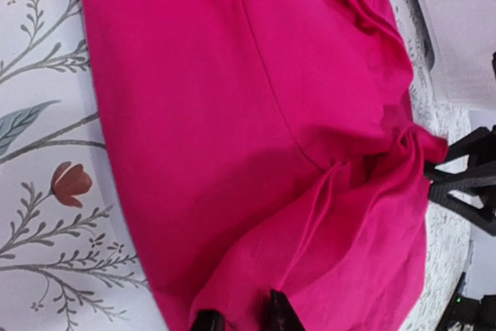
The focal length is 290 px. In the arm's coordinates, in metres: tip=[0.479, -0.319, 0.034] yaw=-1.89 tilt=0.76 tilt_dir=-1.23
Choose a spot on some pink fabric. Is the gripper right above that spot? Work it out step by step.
Pink fabric: pixel (269, 152)
Going straight down, the gripper lands at: (246, 301)
Offset right in the picture ≈ 0.031 m
Offset up in the picture ≈ 0.055 m
Picture right, in the arm's axes = (cos(yaw), sin(yaw)) = (cos(-1.89), sin(-1.89)) = (-0.314, -0.949)
Picture up, in the arm's axes = (-sin(yaw), cos(yaw)) = (0.949, -0.314)
Move = offset right · picture right + offset up · picture up = 0.031 · (-0.314, -0.949) + 0.055 · (0.949, -0.314) = (0.042, -0.047) m
New position = tip + move = (0.479, -0.319) + (0.042, -0.047) = (0.521, -0.366) m
Length of the move = √(0.042² + (-0.047)²) = 0.063 m
Lined up (within 0.02 m)? 0.063 ≥ 0.02, so no
